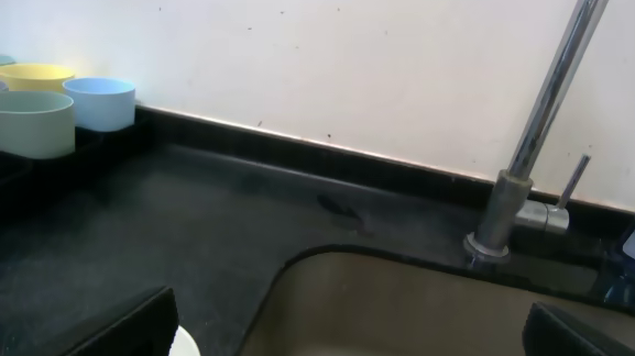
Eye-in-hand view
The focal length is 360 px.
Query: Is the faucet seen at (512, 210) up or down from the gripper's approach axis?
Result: Move the gripper down.
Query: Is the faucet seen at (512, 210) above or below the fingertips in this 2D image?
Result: The faucet seen at (512, 210) appears above the fingertips in the 2D image.
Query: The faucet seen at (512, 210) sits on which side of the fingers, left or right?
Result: I'd say right.
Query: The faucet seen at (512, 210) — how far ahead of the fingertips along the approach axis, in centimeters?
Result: 25.9 centimeters in the pointing direction.
